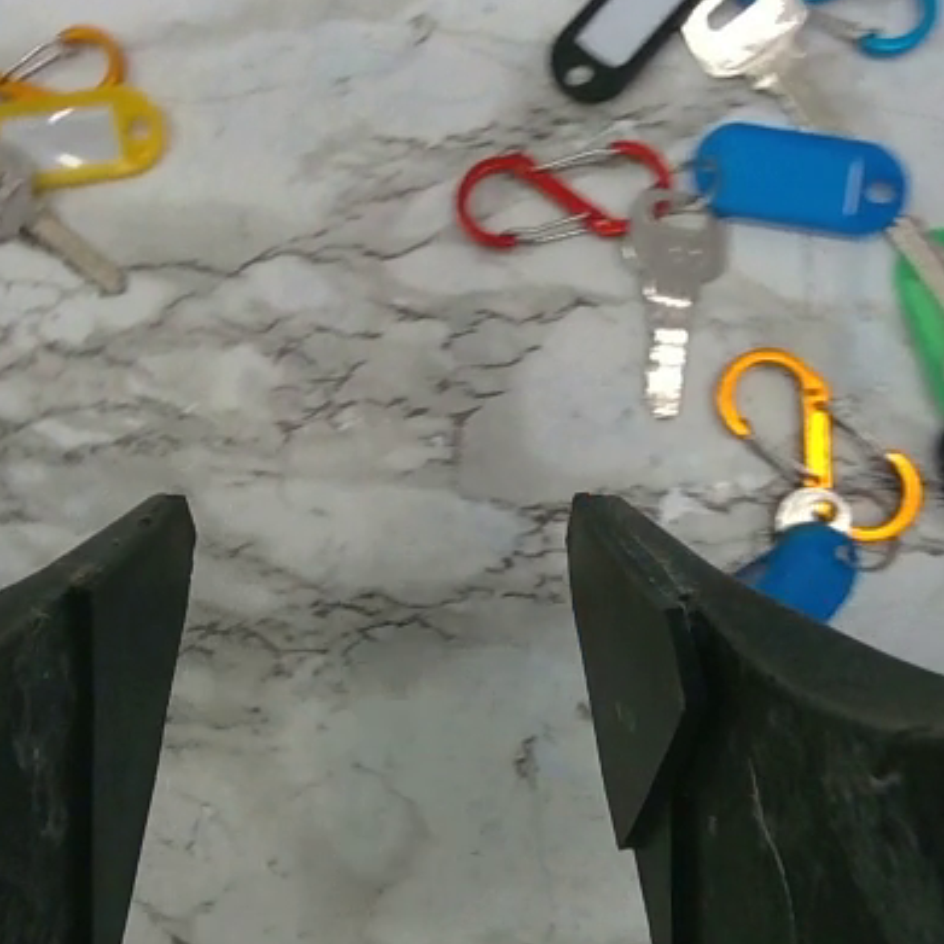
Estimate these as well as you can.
Which direction, right or left, do you sweep the silver key @ (x=677, y=252) to get it closer to the gripper, as the camera sees it? Answer: Left
If you swept your eyes up from the bottom edge of the picture, which of the silver key @ (x=677, y=252) or the shiny orange carabiner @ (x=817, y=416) would you come to first? Answer: The shiny orange carabiner
Looking from the bottom of the picture upward, is the silver key @ (x=677, y=252) seen later than the shiny orange carabiner? Answer: Yes
Would a sideways shift to the camera's right take the gripper toward or away from the silver key @ (x=677, y=252)? Answer: Toward
